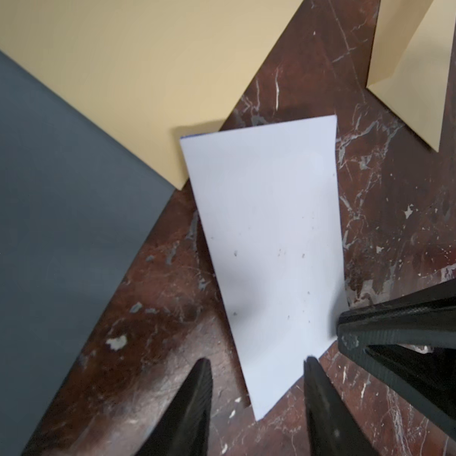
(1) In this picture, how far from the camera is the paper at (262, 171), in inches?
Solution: 4.8 in.
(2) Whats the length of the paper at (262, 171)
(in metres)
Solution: 0.128 m.
